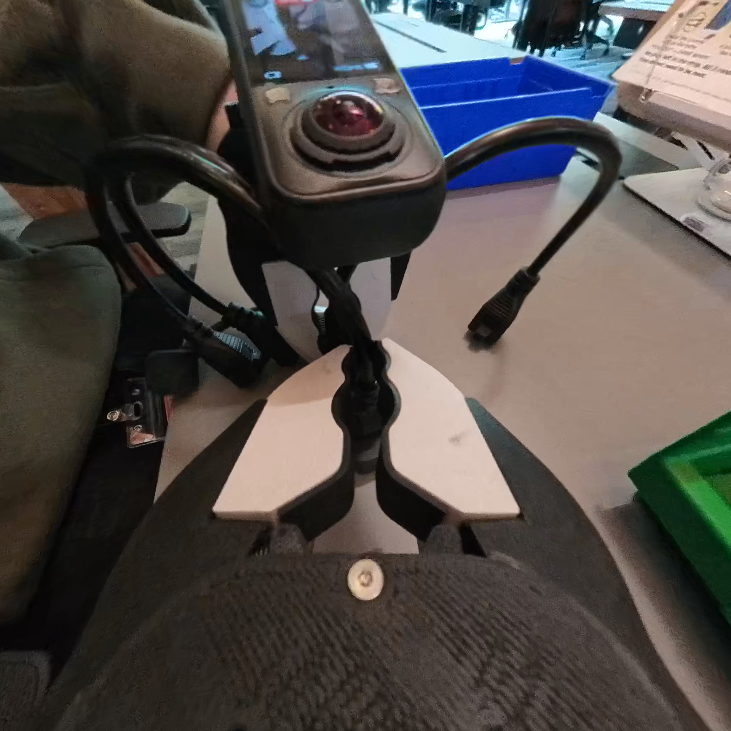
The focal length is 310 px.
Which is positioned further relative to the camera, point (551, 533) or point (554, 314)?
point (554, 314)

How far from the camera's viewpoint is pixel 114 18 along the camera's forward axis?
0.458 ft

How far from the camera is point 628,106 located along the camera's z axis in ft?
1.195

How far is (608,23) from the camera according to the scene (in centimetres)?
376.6

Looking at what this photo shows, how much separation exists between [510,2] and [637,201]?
4.093m

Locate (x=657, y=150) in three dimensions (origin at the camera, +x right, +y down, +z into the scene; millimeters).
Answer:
(471, -346, 495)

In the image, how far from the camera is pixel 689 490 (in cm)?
14.5

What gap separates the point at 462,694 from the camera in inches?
1.54

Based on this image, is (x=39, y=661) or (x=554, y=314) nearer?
(x=39, y=661)

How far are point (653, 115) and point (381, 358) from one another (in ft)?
1.548

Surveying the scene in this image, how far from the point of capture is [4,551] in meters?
0.193

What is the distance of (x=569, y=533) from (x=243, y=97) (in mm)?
127

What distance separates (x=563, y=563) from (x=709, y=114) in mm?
462

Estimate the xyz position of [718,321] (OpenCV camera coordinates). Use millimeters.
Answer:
(316, -39, 275)

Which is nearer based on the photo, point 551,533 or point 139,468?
point 551,533

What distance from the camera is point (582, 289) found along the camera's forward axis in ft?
1.012

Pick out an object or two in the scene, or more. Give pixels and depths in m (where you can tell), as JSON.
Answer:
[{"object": "green bin", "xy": [692, 514], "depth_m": 0.144}, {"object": "grey table", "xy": [554, 395], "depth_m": 0.237}, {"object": "pronged plug", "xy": [229, 355], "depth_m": 0.231}, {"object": "blue bin", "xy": [494, 118]}, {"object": "stand", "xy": [680, 67], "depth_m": 0.318}]

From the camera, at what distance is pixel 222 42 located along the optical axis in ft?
0.503
